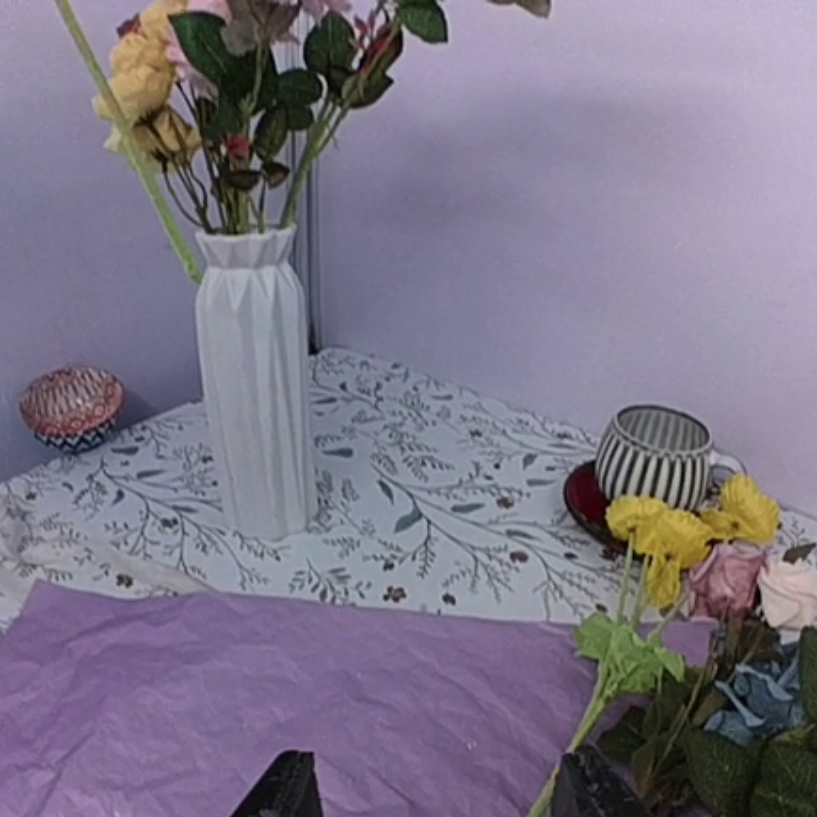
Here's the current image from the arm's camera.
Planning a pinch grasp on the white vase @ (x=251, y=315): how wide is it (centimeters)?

7.6 cm.

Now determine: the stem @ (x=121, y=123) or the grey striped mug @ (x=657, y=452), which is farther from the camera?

The grey striped mug.

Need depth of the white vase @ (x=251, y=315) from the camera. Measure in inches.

16.2 in.

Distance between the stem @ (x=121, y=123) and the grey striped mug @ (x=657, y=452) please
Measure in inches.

18.1 in.

